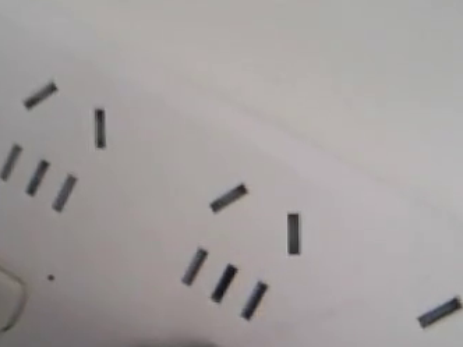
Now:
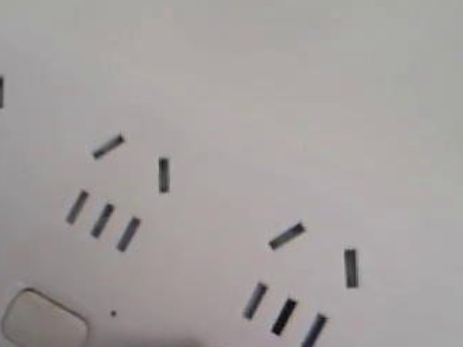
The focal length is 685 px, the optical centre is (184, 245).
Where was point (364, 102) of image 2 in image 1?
out of view
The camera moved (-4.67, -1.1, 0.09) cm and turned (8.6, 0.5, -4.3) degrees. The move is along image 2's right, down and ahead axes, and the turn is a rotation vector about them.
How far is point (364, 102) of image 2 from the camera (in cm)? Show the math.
In image 1: out of view, so can't triangulate
Depth by eye ≈ 13.8 cm
